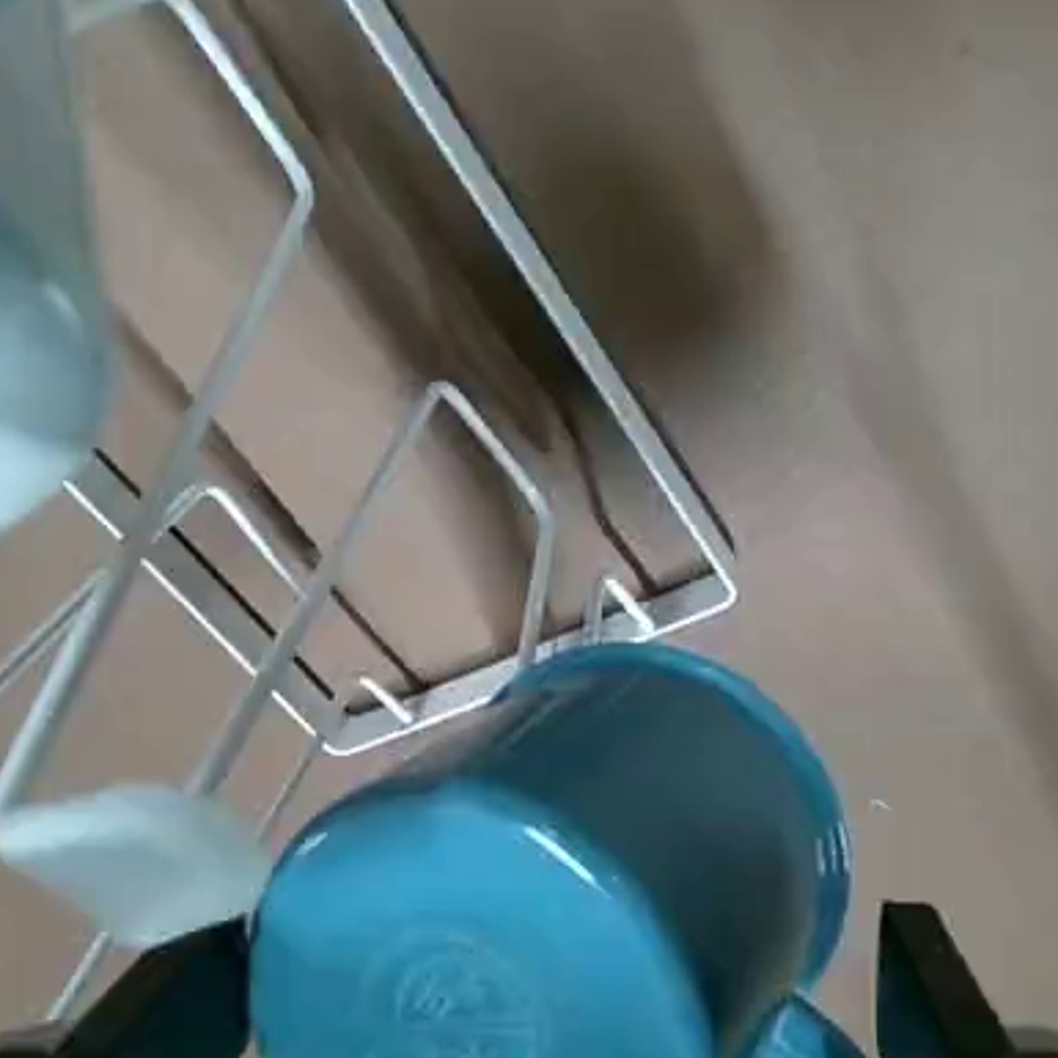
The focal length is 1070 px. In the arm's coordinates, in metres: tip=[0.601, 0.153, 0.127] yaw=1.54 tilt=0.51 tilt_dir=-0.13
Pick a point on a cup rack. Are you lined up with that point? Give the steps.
Cup rack: pixel (339, 735)
Where the gripper would land: (572, 918)
Gap right in the image ≈ -0.085 m
Gap up in the image ≈ -0.088 m (measured in the arm's xy plane; from this camera angle, the point appears above the landing spot)
Image right, in the arm's axes = (cos(yaw), sin(yaw)) = (cos(1.54), sin(1.54)) = (0.031, 1.000)
Image up, in the arm's axes = (-sin(yaw), cos(yaw)) = (-1.000, 0.031)
Move = gap right × image right + gap up × image up = -0.085 × (0.031, 1.000) + (-0.088) × (-1.000, 0.031) = (0.085, -0.088) m
Target = tip + move = (0.601, 0.153) + (0.085, -0.088) = (0.686, 0.065) m
Length of the move = √(0.085² + (-0.088)²) = 0.122 m
Lined up (within 0.02 m)? 0.122 ≥ 0.02, so no
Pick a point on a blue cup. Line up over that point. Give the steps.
Blue cup: pixel (534, 949)
Where the gripper would land: (572, 918)
Gap right in the image ≈ 0.000 m
Gap up in the image ≈ 0.026 m (measured in the arm's xy plane; from this camera angle, the point appears below the landing spot)
Image right, in the arm's axes = (cos(yaw), sin(yaw)) = (cos(1.54), sin(1.54)) = (0.031, 1.000)
Image up, in the arm's axes = (-sin(yaw), cos(yaw)) = (-1.000, 0.031)
Move = gap right × image right + gap up × image up = 0.000 × (0.031, 1.000) + 0.026 × (-1.000, 0.031) = (-0.026, 0.001) m
Target = tip + move = (0.601, 0.153) + (-0.026, 0.001) = (0.575, 0.154) m
Length of the move = √((-0.026)² + 0.001²) = 0.026 m
Already lined up (within 0.02 m)? 0.026 ≥ 0.02, so no
